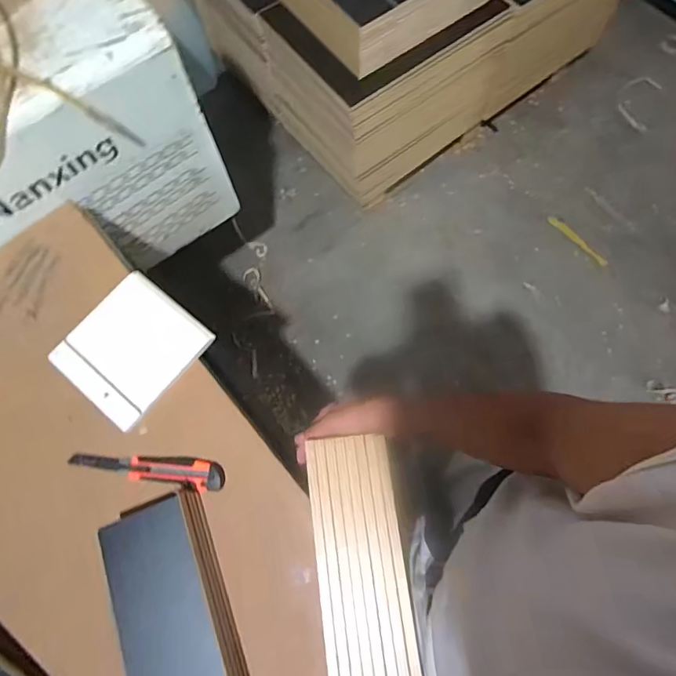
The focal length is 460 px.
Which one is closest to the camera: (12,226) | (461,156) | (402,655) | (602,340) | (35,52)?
(402,655)

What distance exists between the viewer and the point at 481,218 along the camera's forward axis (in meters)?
1.790

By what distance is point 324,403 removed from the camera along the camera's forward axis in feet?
5.189

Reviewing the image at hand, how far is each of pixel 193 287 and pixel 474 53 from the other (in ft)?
4.132

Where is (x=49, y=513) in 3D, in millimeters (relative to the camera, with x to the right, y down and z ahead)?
(-519, 315, 819)

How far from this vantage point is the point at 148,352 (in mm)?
728

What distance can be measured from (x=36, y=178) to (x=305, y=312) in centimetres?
99.2

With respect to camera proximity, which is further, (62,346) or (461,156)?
(461,156)

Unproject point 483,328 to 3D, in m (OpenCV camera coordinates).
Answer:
(0.515, -0.032, 1.613)

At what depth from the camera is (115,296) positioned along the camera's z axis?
2.497ft

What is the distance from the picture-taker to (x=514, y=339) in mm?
1585

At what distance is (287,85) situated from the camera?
147.2cm

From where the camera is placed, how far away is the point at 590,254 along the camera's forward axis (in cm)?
167.0

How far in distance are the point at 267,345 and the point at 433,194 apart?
0.870m

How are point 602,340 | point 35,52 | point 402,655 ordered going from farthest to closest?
point 602,340, point 35,52, point 402,655

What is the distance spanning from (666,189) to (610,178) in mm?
216

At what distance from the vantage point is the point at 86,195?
2.827 feet

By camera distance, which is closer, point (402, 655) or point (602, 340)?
point (402, 655)

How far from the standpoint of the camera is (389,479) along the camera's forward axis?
0.562 meters

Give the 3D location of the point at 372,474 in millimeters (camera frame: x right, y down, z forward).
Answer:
(43, 168, 561)

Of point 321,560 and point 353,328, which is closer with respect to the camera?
point 321,560

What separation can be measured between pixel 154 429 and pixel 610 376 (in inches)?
59.25

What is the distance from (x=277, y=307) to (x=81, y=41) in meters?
1.048
